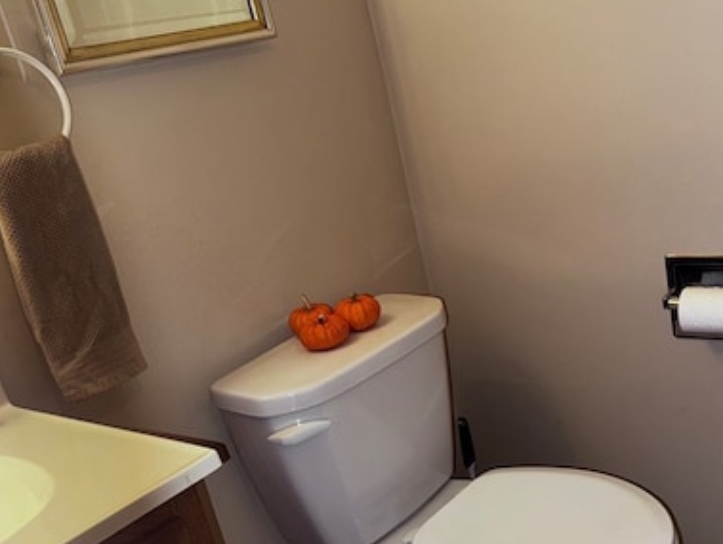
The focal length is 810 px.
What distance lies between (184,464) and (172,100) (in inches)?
28.6

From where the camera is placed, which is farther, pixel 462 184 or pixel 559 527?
pixel 462 184

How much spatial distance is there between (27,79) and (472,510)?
984 mm

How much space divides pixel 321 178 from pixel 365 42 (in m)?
0.32

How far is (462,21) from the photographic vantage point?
1598 mm

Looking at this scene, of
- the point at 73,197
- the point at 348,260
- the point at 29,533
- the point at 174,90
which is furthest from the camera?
the point at 348,260

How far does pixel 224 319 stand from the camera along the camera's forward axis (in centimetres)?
149

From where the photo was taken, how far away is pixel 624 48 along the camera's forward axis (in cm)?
140

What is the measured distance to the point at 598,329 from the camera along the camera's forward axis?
1.62m

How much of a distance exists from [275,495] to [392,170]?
739mm

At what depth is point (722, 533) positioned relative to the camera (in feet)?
5.30

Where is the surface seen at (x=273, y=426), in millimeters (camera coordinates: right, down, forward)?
(-143, 257, 1355)

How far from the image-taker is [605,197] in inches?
59.5

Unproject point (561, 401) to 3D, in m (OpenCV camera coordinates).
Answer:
(0.45, 0.29, 1.75)

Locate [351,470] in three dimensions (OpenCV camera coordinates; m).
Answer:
(-0.01, 0.34, 1.39)

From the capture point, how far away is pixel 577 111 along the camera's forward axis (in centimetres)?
149

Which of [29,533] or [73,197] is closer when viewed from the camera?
[29,533]

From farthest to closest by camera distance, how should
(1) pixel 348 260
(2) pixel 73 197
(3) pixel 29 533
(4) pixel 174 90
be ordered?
(1) pixel 348 260, (4) pixel 174 90, (2) pixel 73 197, (3) pixel 29 533

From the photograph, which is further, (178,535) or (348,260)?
(348,260)

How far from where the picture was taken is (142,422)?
54.4 inches

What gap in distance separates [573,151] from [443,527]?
0.74m

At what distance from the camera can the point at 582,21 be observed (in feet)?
4.70

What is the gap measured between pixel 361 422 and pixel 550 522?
14.2 inches
